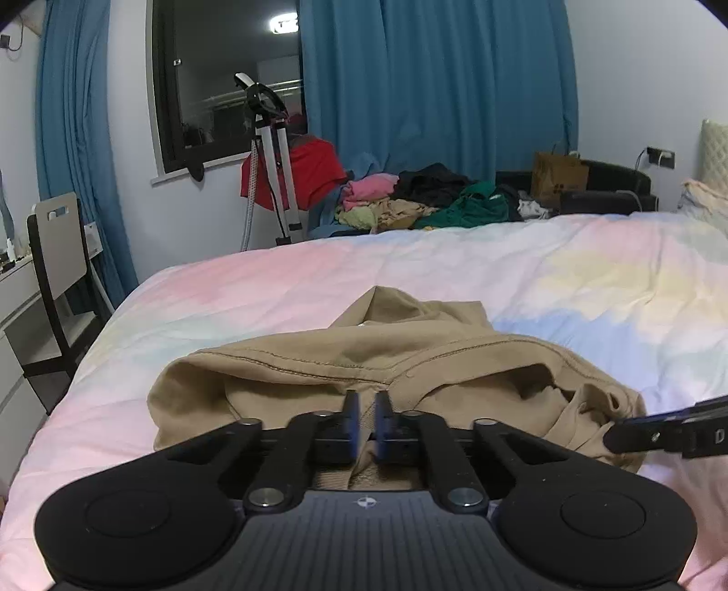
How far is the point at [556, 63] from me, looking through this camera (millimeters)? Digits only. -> 1355
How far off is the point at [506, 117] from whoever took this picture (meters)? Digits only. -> 1.49
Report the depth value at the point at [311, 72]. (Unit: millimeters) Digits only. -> 1192
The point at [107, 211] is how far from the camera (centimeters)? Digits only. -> 126
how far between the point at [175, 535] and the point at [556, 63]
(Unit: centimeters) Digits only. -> 234
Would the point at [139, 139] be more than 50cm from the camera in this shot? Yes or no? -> Yes.
